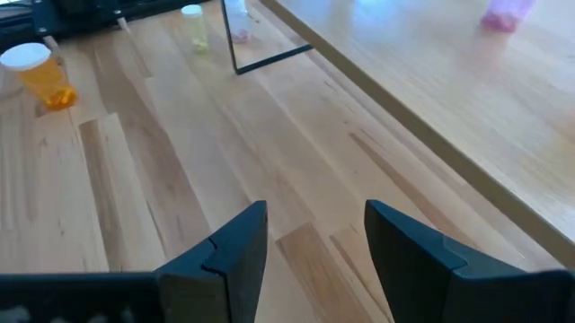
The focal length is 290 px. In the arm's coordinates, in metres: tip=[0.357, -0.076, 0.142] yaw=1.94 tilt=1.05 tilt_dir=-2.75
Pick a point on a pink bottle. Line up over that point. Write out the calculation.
Pink bottle: pixel (512, 16)
Where the gripper would land: (310, 308)
Offset right in the picture ≈ 0.132 m
Offset up in the picture ≈ 0.140 m
Picture right, in the arm's axes = (cos(yaw), sin(yaw)) = (cos(1.94), sin(1.94)) = (-0.361, 0.933)
Picture up, in the arm's axes = (-sin(yaw), cos(yaw)) = (-0.933, -0.361)
Move = offset right × picture right + offset up × picture up = 0.132 × (-0.361, 0.933) + 0.140 × (-0.933, -0.361) = (-0.178, 0.073) m
New position = tip + move = (0.357, -0.076) + (-0.178, 0.073) = (0.179, -0.003) m
Distance to move = √((-0.178)² + 0.073²) = 0.192 m
Lined up before the move (within 0.02 m)? 0.192 ≥ 0.02, so no
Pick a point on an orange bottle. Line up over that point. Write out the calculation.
Orange bottle: pixel (27, 59)
Where the gripper would land: (310, 308)
Offset right in the picture ≈ -0.304 m
Offset up in the picture ≈ 0.230 m
Picture right, in the arm's axes = (cos(yaw), sin(yaw)) = (cos(1.94), sin(1.94)) = (-0.361, 0.933)
Picture up, in the arm's axes = (-sin(yaw), cos(yaw)) = (-0.933, -0.361)
Move = offset right × picture right + offset up × picture up = -0.304 × (-0.361, 0.933) + 0.230 × (-0.933, -0.361) = (-0.105, -0.367) m
New position = tip + move = (0.357, -0.076) + (-0.105, -0.367) = (0.252, -0.443) m
Distance to move = √((-0.105)² + (-0.367)²) = 0.382 m
Lined up before the move (within 0.02 m)? 0.382 ≥ 0.02, so no
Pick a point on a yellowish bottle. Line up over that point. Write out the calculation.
Yellowish bottle: pixel (192, 13)
Where the gripper would land: (310, 308)
Offset right in the picture ≈ -0.148 m
Offset up in the picture ≈ 0.346 m
Picture right, in the arm's axes = (cos(yaw), sin(yaw)) = (cos(1.94), sin(1.94)) = (-0.361, 0.933)
Picture up, in the arm's axes = (-sin(yaw), cos(yaw)) = (-0.933, -0.361)
Move = offset right × picture right + offset up × picture up = -0.148 × (-0.361, 0.933) + 0.346 × (-0.933, -0.361) = (-0.269, -0.263) m
New position = tip + move = (0.357, -0.076) + (-0.269, -0.263) = (0.088, -0.339) m
Distance to move = √((-0.269)² + (-0.263)²) = 0.376 m
Lined up before the move (within 0.02 m)? 0.376 ≥ 0.02, so no
